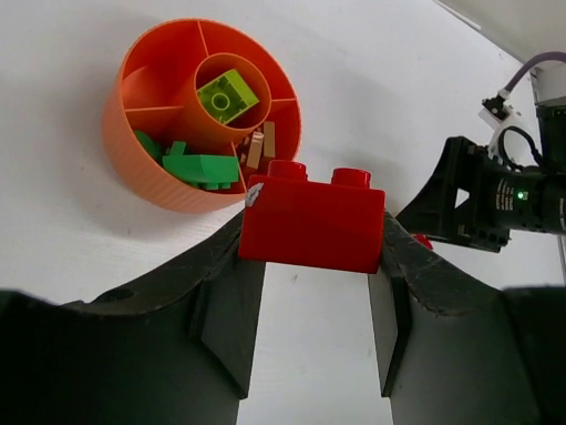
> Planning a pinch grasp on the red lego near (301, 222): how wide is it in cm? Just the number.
2.0
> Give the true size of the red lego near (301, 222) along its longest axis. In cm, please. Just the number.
3.3
